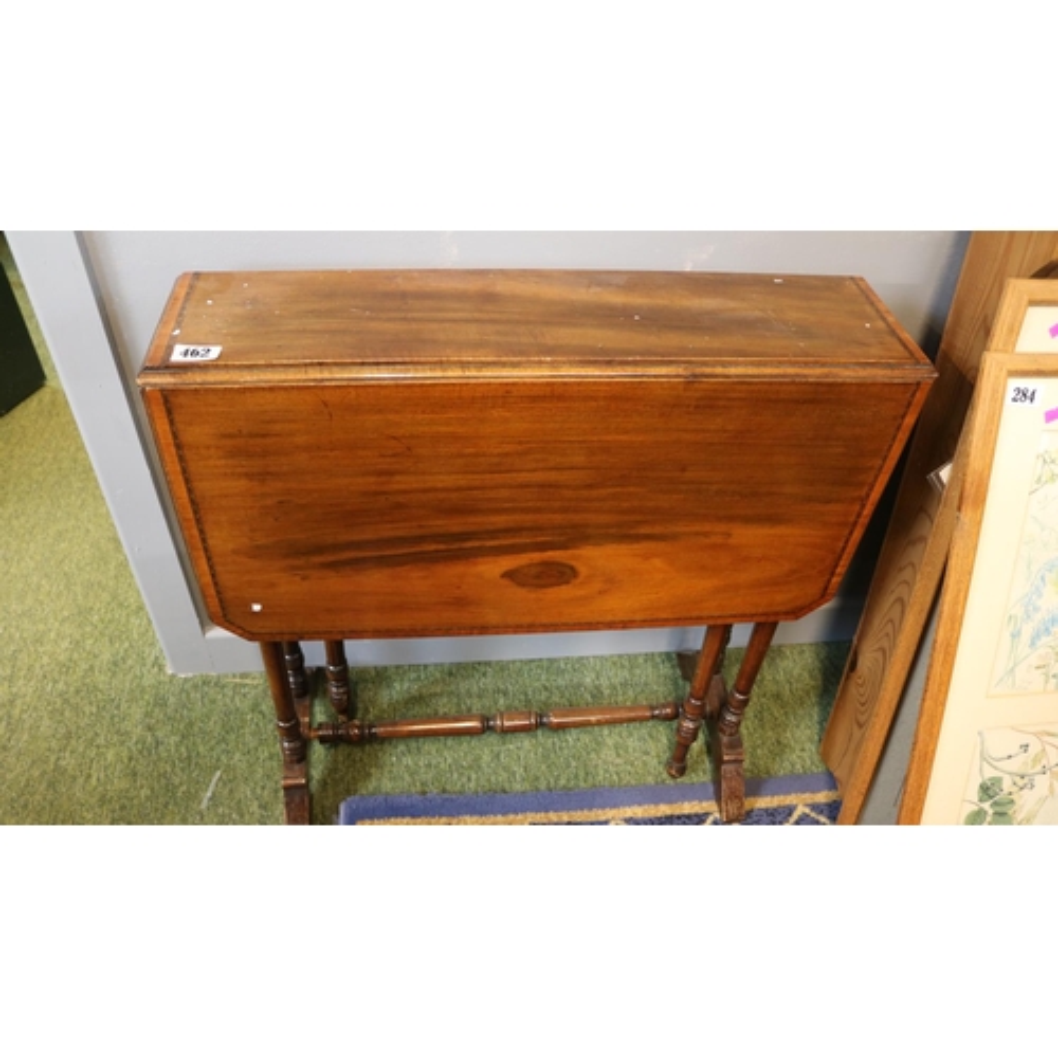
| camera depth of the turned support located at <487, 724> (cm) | 150.9 |
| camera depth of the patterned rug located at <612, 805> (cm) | 149.5 |
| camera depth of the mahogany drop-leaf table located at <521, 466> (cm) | 116.9 |
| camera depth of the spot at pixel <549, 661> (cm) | 164.2 |
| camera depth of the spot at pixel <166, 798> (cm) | 148.5 |
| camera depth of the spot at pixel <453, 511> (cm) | 118.9 |
